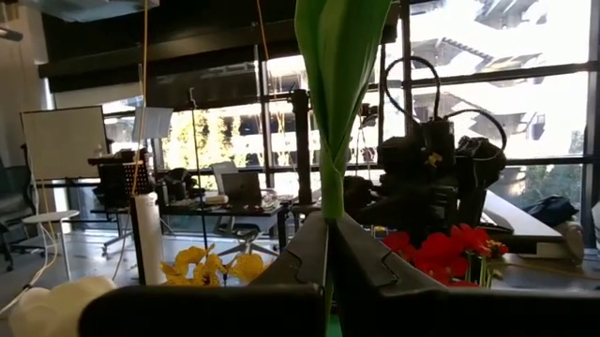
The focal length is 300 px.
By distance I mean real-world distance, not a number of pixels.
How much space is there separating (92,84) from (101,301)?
464.5 cm

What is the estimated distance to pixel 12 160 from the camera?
3421 millimetres

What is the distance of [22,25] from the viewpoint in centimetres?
355.8

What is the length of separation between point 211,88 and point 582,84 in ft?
12.235

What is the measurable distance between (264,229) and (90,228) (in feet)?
7.811

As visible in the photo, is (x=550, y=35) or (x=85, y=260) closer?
(x=550, y=35)

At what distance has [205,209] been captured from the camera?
208.7cm

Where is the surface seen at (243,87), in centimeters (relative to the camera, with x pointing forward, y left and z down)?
(349.1, 68.6, -96.9)

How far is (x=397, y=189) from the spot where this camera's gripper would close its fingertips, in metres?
0.324

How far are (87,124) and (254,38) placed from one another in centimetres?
215.4

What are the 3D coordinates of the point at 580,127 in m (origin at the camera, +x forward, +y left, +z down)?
(2.792, -2.584, -0.408)

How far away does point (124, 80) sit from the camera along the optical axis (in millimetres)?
3657

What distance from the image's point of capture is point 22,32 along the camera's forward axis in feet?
11.707

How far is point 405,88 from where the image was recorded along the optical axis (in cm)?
309.9

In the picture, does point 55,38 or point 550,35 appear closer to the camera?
point 550,35

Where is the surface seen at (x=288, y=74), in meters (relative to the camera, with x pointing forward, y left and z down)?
(3.355, 0.161, -1.076)

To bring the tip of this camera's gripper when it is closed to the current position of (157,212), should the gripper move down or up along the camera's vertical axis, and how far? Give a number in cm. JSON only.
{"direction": "down", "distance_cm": 25.3}

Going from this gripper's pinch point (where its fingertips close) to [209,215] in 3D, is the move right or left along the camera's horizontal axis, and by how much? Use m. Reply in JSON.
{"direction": "left", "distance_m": 0.637}

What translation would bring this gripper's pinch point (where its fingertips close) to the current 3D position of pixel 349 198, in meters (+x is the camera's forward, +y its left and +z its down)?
(0.313, -0.054, 0.019)

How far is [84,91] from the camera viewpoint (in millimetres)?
3754

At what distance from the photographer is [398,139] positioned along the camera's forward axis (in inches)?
16.90

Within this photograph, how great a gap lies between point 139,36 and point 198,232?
2.446 m

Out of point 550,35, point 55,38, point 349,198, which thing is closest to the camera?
point 349,198

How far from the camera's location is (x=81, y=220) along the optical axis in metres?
3.635

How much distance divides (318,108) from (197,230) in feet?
12.760

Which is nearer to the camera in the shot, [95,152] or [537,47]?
[537,47]

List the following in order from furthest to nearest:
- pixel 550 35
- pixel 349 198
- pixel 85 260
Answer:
pixel 85 260 → pixel 550 35 → pixel 349 198
